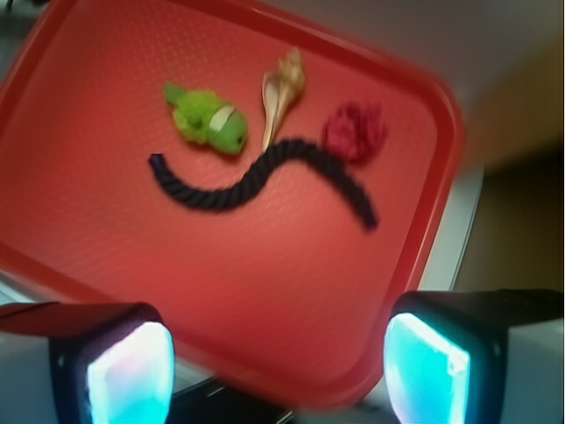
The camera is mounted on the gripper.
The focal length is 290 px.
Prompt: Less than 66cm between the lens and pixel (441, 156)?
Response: yes

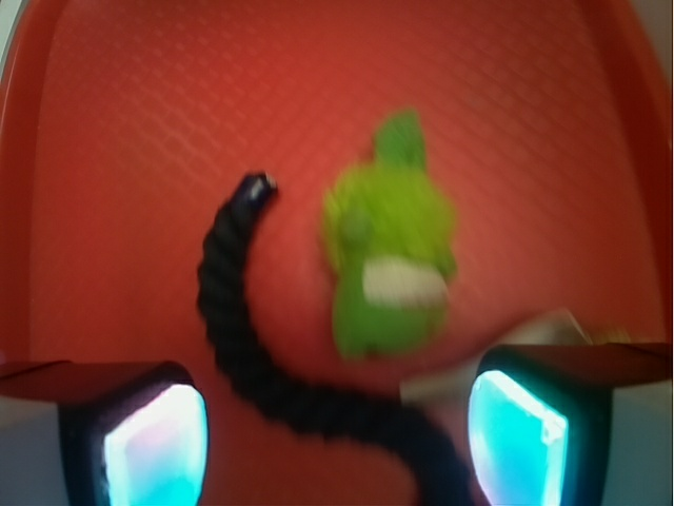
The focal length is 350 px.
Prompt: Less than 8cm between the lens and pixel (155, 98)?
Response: no

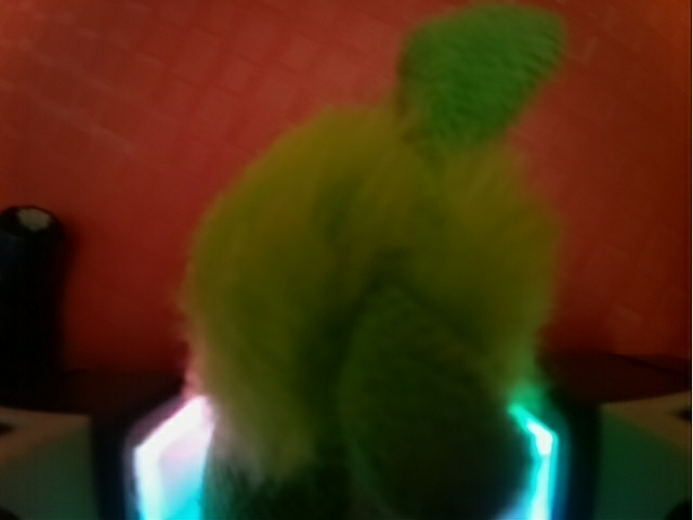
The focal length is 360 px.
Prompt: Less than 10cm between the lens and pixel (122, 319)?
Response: yes

